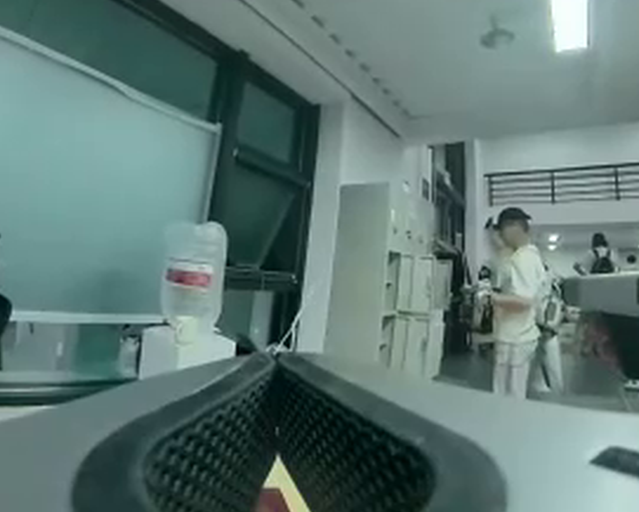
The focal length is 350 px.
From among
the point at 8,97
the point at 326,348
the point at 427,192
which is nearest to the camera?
the point at 8,97

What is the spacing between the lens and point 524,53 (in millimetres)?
2251

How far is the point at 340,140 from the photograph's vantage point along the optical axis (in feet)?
8.867

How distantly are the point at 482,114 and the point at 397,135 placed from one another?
896 mm

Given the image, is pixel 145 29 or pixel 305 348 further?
pixel 305 348

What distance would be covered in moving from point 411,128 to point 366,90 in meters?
0.982

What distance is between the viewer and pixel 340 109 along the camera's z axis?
2.734 m

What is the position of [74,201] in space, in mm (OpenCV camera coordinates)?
(-1117, -214, 1386)

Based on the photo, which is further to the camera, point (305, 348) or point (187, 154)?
point (305, 348)

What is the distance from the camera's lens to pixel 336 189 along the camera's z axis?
267.6 centimetres

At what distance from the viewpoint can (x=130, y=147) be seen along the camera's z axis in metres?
1.598

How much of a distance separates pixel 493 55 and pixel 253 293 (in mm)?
2651

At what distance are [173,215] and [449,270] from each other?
7.516 ft

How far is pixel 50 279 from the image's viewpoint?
4.391ft

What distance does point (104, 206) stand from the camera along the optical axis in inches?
59.86

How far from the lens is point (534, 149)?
301.25 inches

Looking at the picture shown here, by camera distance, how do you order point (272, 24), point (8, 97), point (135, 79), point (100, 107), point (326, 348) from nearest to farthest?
point (8, 97), point (100, 107), point (135, 79), point (272, 24), point (326, 348)

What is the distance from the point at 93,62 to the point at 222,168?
3.120ft

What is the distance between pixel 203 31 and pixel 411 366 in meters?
2.656

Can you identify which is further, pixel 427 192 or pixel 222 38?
pixel 427 192

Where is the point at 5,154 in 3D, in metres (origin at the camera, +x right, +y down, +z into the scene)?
(-1.292, -0.372, 1.095)

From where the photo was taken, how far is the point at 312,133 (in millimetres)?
2825

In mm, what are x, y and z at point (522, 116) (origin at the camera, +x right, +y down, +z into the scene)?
(2021, -1270, 3142)
